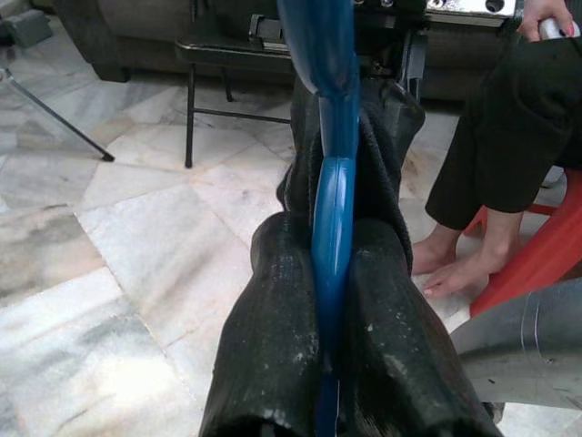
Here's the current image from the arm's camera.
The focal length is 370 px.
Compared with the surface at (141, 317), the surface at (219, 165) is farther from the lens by 0.35 m.
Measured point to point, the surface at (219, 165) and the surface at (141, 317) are 0.54 m apart.
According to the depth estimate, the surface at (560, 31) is 0.58 m from the camera.
